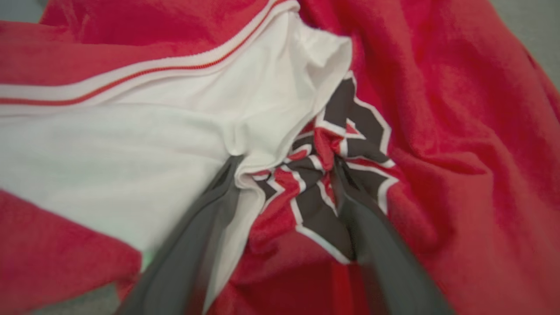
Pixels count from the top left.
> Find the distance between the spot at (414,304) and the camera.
0.052 m
